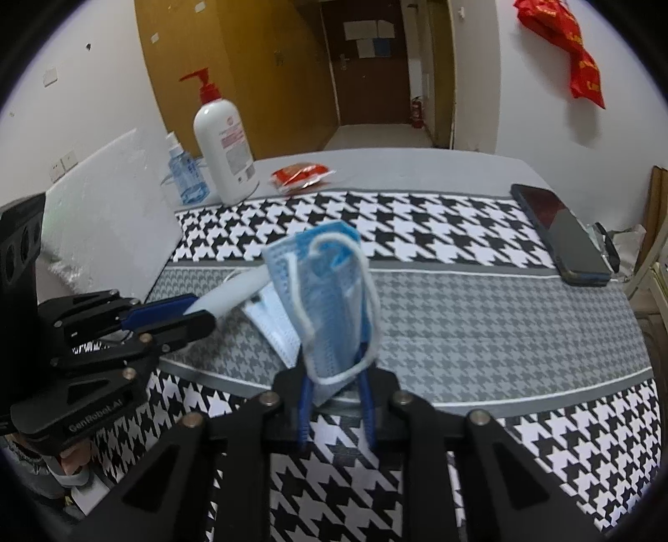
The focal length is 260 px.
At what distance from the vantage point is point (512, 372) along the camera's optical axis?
4.98 inches

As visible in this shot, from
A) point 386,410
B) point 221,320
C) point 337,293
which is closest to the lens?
point 386,410

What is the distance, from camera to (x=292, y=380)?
0.308 feet

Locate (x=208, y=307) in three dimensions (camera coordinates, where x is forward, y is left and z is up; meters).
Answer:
(0.155, 0.083, -0.015)

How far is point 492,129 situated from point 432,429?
1347mm

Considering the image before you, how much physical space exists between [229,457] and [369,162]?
380 millimetres

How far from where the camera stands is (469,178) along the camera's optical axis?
0.953 feet

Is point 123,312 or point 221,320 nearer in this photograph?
point 123,312

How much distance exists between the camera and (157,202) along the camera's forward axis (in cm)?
23.7

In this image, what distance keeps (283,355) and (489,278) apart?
165 mm

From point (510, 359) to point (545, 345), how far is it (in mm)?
34

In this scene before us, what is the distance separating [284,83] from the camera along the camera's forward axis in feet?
4.881

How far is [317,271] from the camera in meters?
0.097

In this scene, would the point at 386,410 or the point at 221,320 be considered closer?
the point at 386,410

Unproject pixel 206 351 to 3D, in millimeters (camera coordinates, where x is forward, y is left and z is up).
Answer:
(173, 97, -51)

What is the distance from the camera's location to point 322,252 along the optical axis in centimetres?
9.7

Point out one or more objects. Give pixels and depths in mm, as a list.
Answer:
- pump bottle (223, 154): 269 mm

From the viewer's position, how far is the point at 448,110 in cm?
190.1
